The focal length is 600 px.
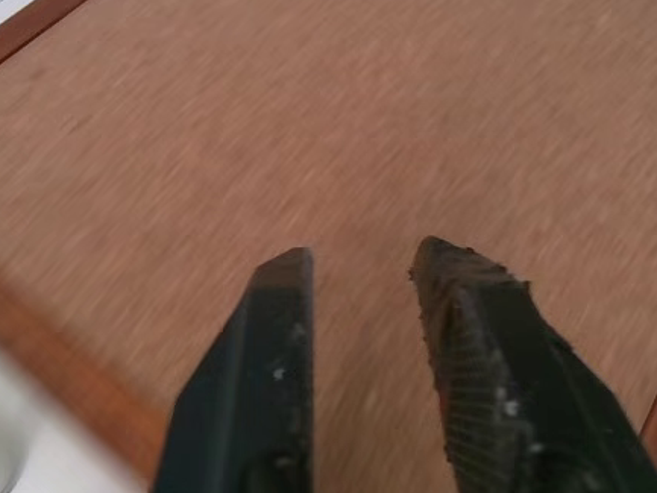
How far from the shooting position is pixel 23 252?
20.0 centimetres

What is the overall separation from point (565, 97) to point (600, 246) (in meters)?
0.064

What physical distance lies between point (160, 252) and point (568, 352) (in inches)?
6.01

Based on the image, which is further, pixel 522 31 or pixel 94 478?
pixel 522 31

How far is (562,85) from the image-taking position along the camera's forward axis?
0.227 meters

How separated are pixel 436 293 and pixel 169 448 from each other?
0.044 meters

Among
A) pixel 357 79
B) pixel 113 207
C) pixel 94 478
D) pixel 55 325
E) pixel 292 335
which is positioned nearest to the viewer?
pixel 292 335

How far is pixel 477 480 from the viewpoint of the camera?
0.246 ft

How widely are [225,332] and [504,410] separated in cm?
3.5

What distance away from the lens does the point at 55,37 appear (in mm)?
254

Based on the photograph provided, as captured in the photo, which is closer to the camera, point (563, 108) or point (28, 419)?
point (28, 419)

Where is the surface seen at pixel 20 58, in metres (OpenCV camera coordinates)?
(-0.133, -0.081, 0.249)

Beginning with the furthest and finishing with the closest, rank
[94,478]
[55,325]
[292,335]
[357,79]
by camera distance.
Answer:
[357,79] > [55,325] > [94,478] > [292,335]

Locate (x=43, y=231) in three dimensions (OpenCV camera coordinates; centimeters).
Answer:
(-9.9, -0.5, 20.4)

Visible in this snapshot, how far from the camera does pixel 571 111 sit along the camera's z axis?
0.221 m

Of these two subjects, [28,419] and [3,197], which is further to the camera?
[3,197]

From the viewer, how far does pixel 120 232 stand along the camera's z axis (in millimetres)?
203

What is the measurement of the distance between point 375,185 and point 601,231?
0.250ft

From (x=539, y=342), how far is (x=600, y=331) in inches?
4.96

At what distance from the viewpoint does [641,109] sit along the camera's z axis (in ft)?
0.723

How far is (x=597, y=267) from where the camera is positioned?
19.1 centimetres

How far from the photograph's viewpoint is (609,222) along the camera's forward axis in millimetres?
198

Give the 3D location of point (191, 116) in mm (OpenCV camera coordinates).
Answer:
(-53, -51, 227)
